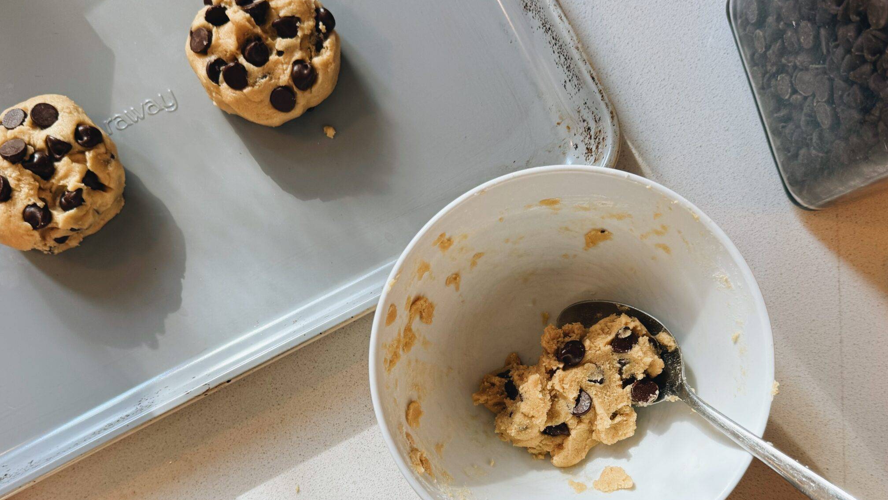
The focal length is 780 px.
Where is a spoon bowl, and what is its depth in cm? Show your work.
Location: (654, 328)
Opposite edges: (582, 300), (685, 383)
Apparent size = √((685 − 582)² + (383 − 300)²) = 132 px
Physical size ≈ 5.5 cm
Distance from the camera = focal length × physical size / apparent size = 780 × 5.5 / 132 = 32.5 cm
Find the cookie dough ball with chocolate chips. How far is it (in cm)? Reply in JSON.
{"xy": [41, 175], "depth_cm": 36.7}
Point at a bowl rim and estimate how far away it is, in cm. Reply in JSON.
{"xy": [398, 452], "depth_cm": 28.3}
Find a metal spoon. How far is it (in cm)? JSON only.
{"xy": [800, 473], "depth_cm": 25.8}
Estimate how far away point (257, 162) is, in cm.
37.8
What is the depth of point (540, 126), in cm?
37.1
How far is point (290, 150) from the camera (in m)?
0.377
